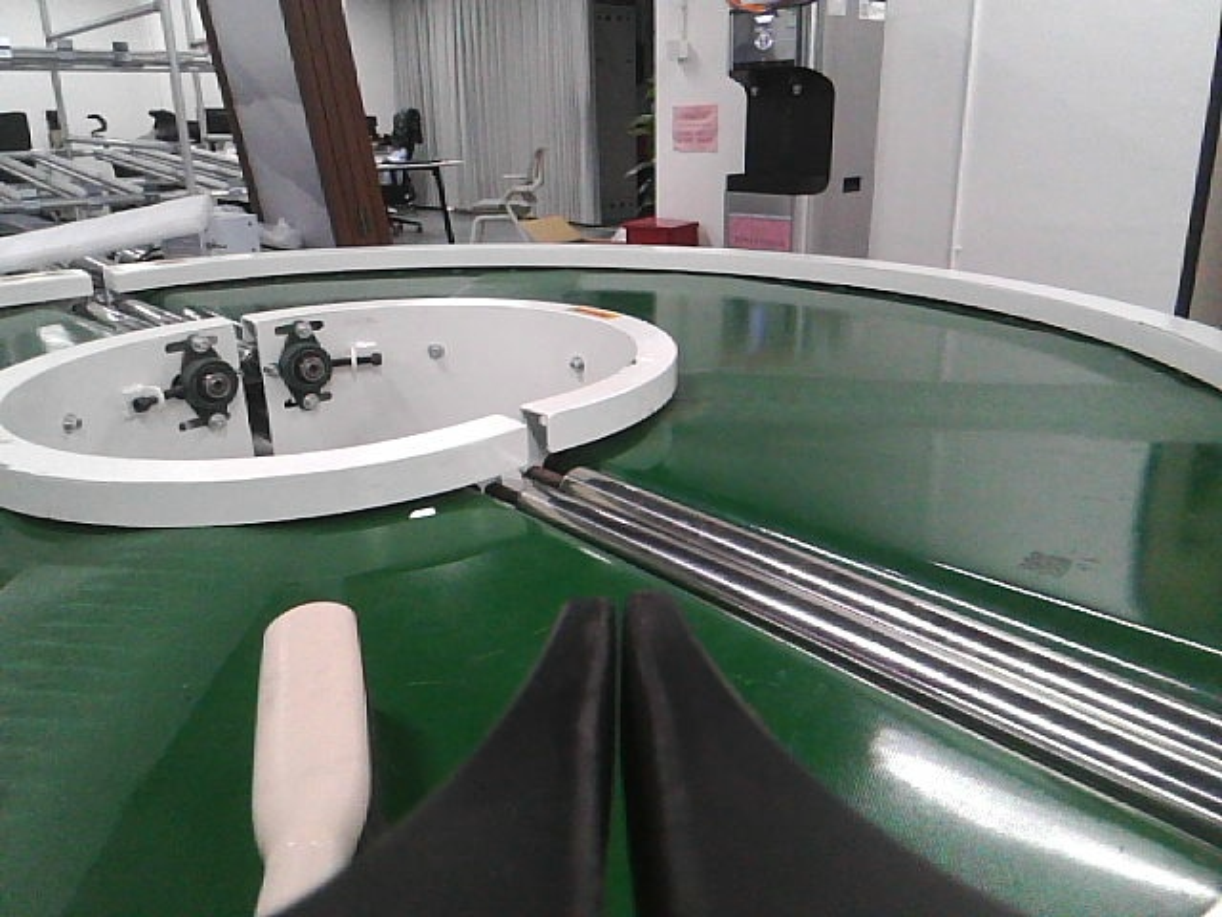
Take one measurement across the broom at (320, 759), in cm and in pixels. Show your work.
True size ≈ 4.2 cm
Endpoints: (254, 759), (371, 759)
Apparent size = 371 - 254 = 117 px
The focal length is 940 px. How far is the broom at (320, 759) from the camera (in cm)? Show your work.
Depth = focal length × true size / apparent size = 940 × 4.2 / 117 = 33.7 cm
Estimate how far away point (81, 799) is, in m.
0.383
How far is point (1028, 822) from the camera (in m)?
0.358
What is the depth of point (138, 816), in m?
0.373
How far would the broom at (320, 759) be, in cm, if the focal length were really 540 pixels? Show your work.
Depth = focal length × true size / apparent size = 540 × 4.2 / 117 = 19.4 cm
